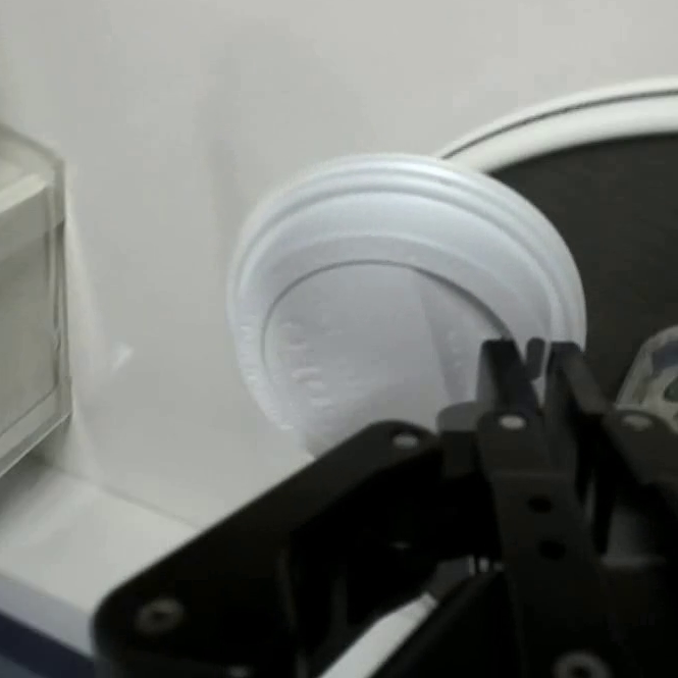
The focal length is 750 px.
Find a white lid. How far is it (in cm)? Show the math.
Location: (403, 263)
Opposite edges: (242, 370), (535, 208)
Span in the image = √((535 − 242)² + (370 − 208)²) = 335 px
True span ≈ 8.4 cm
Distance from the camera = focal length × true span ÷ span in the image = 750 × 8.4 ÷ 335 = 18.8 cm
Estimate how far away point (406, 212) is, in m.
0.169
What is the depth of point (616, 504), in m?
0.123
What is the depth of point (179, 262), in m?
0.465
